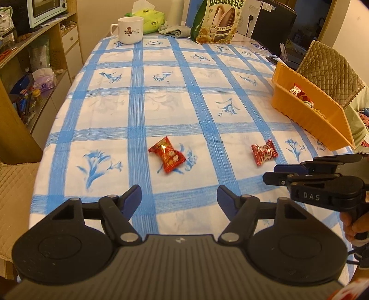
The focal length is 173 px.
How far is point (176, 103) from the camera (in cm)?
30.9
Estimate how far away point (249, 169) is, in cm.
24.6
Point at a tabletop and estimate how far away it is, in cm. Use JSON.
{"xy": [161, 108], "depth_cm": 29.7}
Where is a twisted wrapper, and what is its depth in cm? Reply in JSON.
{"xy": [167, 154], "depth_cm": 22.3}
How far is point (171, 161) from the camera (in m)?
0.22
